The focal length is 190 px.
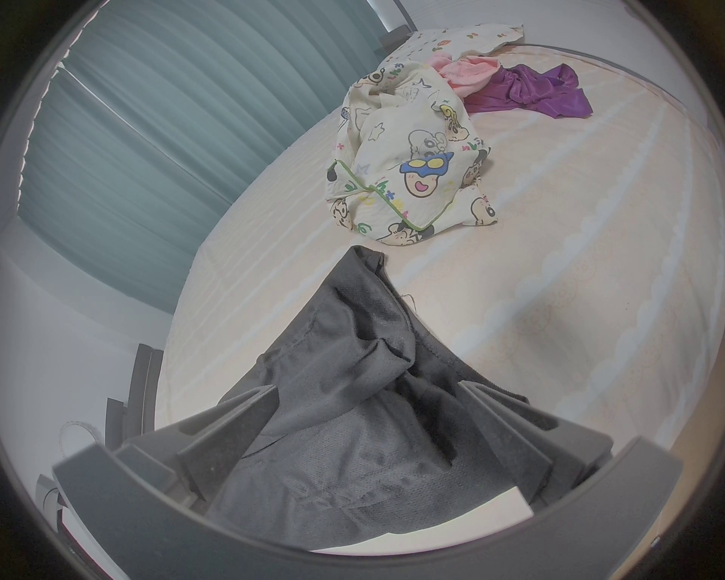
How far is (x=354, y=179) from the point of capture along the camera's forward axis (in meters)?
0.159

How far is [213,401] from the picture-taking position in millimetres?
256

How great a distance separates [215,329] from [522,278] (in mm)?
492

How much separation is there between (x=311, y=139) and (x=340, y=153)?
0.681 metres

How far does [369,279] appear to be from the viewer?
0.541 feet

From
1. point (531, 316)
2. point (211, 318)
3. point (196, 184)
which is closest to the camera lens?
point (531, 316)

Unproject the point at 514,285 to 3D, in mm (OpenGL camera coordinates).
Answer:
(109, 4, -119)

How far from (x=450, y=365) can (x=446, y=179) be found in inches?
5.85

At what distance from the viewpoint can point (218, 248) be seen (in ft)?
2.176

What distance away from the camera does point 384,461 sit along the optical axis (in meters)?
0.093

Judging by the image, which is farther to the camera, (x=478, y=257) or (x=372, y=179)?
(x=372, y=179)

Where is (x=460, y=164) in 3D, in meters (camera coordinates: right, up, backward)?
(0.087, 0.111, -0.144)

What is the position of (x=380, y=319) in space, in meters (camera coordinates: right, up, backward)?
(0.015, -0.023, -0.150)

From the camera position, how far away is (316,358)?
0.154 meters

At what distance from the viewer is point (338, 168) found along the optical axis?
0.157 metres

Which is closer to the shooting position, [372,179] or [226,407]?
[226,407]

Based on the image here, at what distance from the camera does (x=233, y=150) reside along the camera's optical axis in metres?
1.024

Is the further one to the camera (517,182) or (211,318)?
(211,318)

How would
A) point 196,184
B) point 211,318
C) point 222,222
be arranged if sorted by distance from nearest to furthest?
point 211,318, point 222,222, point 196,184

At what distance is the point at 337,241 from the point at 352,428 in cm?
20.2

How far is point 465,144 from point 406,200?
0.097 metres

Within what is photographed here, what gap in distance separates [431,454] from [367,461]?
41 millimetres

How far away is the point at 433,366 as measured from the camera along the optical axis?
0.408 feet
